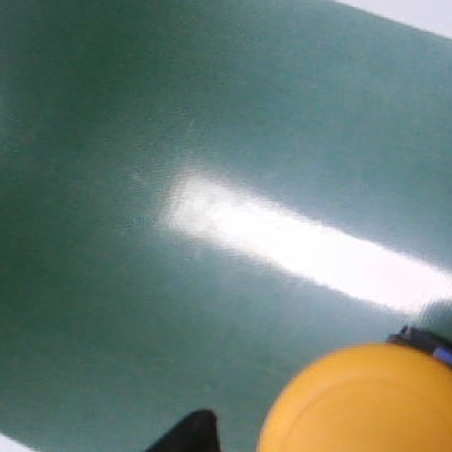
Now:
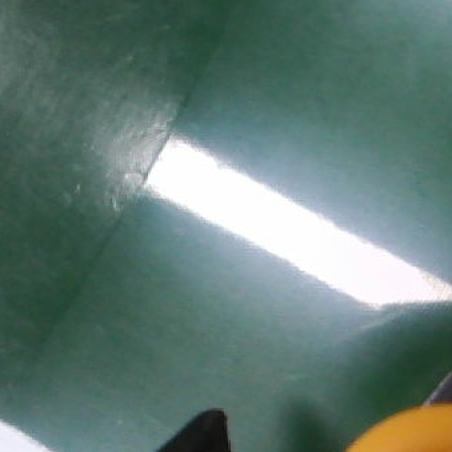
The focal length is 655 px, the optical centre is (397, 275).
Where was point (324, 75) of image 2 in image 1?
[234, 82]
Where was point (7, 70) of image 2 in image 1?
out of view
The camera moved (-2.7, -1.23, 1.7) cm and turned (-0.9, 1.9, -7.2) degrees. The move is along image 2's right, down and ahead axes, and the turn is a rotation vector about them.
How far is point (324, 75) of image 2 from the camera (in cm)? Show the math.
Match in image 1: (234, 82)
Lens distortion: small
Without the rotation = (234, 82) rotated by (0.9, -1.9, 7.2) degrees = (236, 49)
Disparity in x = 236 - 324 = -88 px
Pixels from centre = 236 - 397 = -161 px
Depth = (focal length · move right - pixels from centre · move ahead) / disparity = (655 · (-2.7) - (-161) · 1.7) / (-88) = (-1768.5 - (-273.7)) / (-88) = -1494.8 / (-88) = 17.0 cm
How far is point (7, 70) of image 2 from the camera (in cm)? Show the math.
Match in image 1: out of view, so can't triangulate
Estimated depth ≈ 17.8 cm
